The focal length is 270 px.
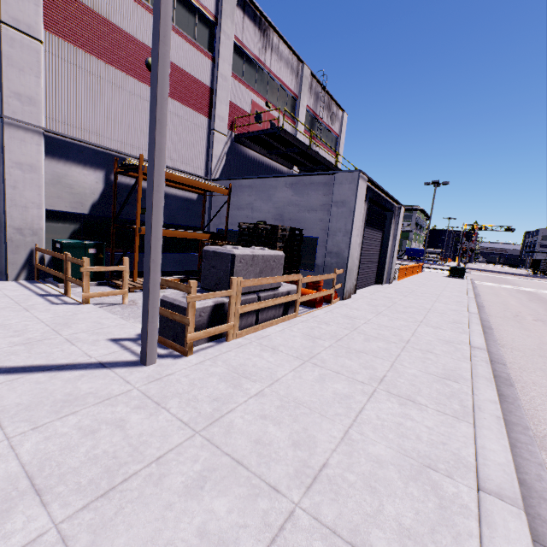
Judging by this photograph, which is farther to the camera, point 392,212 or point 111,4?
point 392,212

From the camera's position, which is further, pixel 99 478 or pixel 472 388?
pixel 472 388

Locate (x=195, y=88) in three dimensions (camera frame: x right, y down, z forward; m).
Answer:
(-3.78, -8.93, 13.20)

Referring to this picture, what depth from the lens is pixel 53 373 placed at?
3.80 meters

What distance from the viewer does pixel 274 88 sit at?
18125 millimetres

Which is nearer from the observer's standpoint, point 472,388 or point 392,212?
point 472,388

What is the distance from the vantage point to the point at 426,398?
411cm

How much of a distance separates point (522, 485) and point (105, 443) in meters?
4.38

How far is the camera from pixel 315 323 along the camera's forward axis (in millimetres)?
7371

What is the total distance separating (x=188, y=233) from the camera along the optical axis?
11.8 meters

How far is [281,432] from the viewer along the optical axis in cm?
309

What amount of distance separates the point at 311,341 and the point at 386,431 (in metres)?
2.80

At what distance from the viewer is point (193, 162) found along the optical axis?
1376 cm

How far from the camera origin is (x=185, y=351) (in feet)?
15.4

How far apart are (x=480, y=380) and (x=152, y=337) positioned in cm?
565

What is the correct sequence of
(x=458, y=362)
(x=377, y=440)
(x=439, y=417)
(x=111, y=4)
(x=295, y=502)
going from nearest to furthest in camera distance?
1. (x=295, y=502)
2. (x=377, y=440)
3. (x=439, y=417)
4. (x=458, y=362)
5. (x=111, y=4)

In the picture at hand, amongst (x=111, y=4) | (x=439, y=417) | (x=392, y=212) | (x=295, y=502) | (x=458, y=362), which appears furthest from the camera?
(x=392, y=212)

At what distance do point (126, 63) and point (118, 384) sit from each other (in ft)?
40.7

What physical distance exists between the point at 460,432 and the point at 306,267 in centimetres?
882

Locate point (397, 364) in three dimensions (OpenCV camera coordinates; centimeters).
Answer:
(238, 174, 524)

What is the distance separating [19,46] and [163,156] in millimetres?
8742

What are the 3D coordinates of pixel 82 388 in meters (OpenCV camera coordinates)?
(-2.47, 1.49, 3.54)

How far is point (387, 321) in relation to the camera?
8.26 metres
